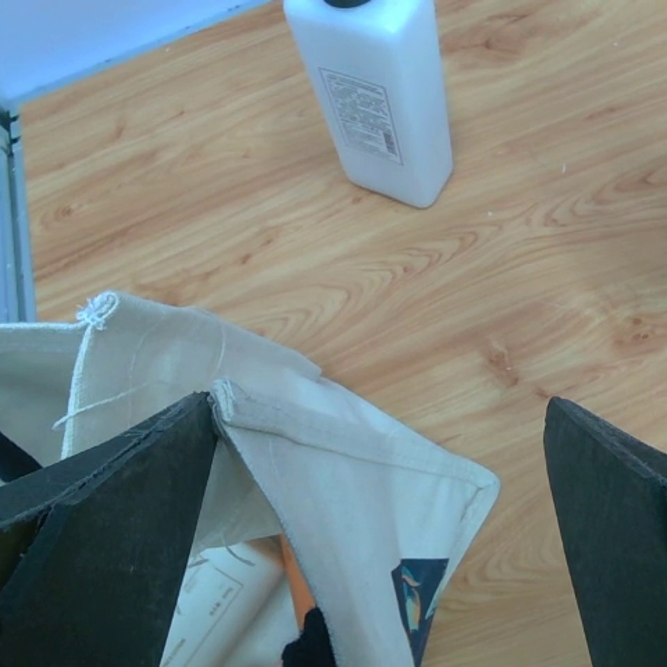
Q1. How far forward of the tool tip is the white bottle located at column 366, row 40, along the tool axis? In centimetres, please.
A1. 23.7

